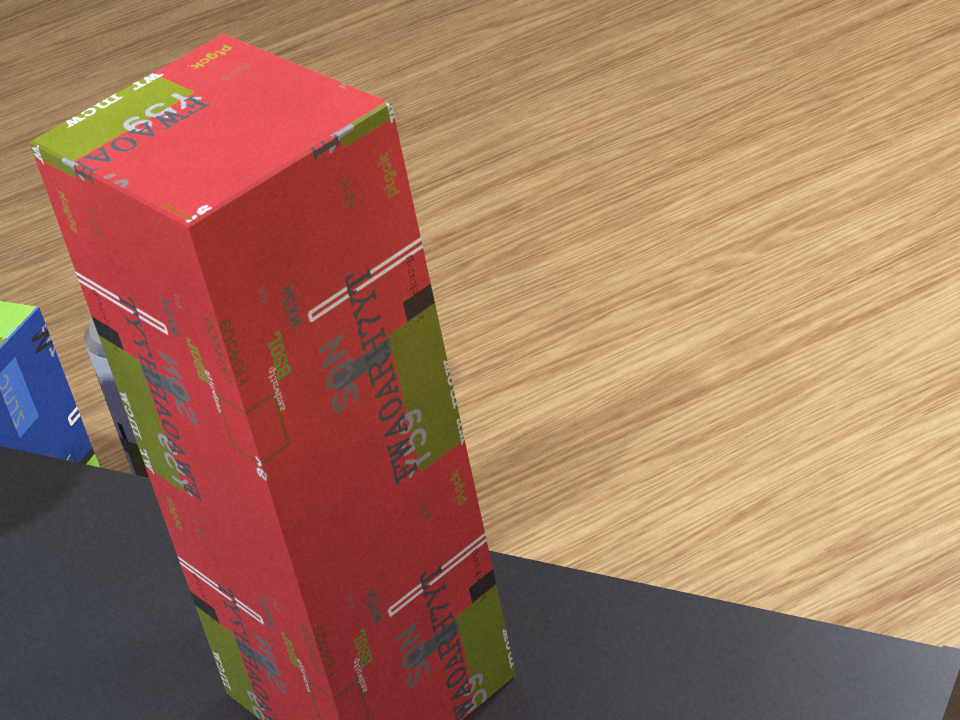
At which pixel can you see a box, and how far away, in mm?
(286,382), 501 mm

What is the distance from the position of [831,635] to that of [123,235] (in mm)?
274

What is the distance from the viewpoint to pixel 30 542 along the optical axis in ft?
2.361

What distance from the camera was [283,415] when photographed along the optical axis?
50.5cm

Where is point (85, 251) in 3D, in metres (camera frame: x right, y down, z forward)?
(-0.109, -0.030, 0.518)

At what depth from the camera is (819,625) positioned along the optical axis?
24.48 inches

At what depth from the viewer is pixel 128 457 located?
1.044 metres

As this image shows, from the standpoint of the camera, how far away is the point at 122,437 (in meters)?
1.032

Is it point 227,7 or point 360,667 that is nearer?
point 360,667

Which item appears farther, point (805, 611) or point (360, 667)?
point (805, 611)

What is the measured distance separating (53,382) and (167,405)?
0.399 metres

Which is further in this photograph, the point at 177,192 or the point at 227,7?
the point at 227,7

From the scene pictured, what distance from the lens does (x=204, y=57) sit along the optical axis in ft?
1.728

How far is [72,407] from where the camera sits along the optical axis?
93.2 centimetres

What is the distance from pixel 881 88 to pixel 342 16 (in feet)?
1.522

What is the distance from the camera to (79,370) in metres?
1.209

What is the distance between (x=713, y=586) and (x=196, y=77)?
1.735 feet

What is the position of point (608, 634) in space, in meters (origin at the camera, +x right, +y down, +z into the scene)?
(0.043, 0.093, 0.634)
